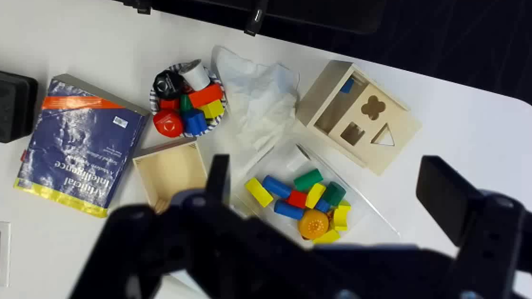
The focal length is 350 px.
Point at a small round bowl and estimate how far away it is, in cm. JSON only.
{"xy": [154, 103], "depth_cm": 67.0}
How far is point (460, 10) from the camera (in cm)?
154.8
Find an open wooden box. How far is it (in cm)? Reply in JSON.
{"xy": [171, 171], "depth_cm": 74.7}
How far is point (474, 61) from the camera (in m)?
1.610
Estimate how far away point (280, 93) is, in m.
0.727
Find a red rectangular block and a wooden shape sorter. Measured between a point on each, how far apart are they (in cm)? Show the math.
Red rectangular block: at (206, 95), depth ≈ 66.4 cm
Wooden shape sorter: at (355, 114), depth ≈ 65.4 cm
Offset across the image ≈ 28.2 cm
Depth offset = 66.4 − 65.4 = 1.0 cm
Distance = √(offset across the image² + depth offset²) = √(28.2² + 1.0²) = 28.2 cm
